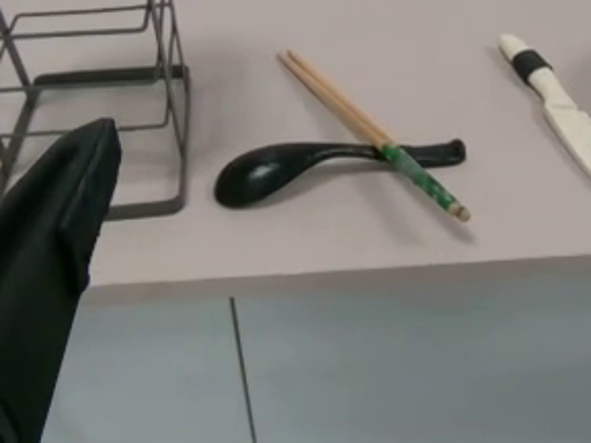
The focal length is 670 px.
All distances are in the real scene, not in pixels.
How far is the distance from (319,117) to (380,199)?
93 millimetres

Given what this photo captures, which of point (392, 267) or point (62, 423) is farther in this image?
point (62, 423)

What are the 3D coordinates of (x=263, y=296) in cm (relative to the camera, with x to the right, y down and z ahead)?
(-1.8, 4.3, 40.2)

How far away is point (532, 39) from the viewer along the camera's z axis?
0.545 metres

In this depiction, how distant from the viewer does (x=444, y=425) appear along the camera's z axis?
53.5 cm

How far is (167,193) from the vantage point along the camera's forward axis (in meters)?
0.426

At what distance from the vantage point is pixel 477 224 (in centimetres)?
39.9

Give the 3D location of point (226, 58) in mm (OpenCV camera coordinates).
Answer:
(-55, -132, 541)

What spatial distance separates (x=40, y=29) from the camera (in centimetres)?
58.4

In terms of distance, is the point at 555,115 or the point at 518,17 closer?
the point at 555,115

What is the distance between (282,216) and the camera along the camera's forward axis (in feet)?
1.344

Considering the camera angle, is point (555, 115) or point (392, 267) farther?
point (555, 115)

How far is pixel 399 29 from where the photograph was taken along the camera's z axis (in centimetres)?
56.5

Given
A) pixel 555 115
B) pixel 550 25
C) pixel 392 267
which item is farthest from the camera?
pixel 550 25

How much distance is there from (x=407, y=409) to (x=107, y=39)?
15.17 inches

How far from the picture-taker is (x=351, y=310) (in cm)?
41.7

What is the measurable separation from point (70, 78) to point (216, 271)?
23.4 centimetres

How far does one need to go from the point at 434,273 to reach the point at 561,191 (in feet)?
0.347

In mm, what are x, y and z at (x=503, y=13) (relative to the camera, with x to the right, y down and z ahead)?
(186, -186, 579)

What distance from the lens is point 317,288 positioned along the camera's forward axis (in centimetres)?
38.2

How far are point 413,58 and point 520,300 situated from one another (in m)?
0.219

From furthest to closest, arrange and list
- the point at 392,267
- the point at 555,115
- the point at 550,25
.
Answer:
the point at 550,25, the point at 555,115, the point at 392,267

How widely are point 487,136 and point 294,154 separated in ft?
0.465
